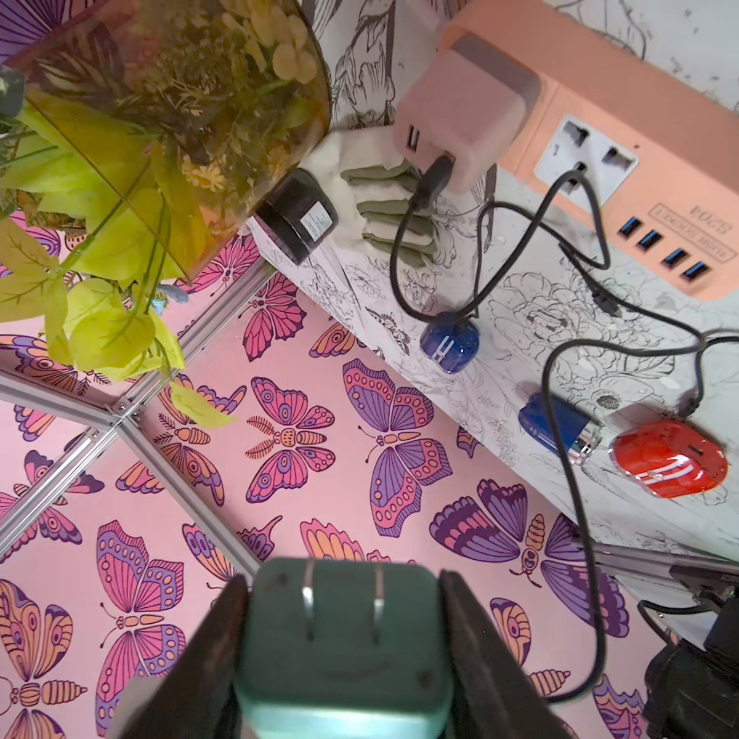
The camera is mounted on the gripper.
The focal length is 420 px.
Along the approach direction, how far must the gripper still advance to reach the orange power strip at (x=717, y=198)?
0.099 m more.
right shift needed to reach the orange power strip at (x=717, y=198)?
yes
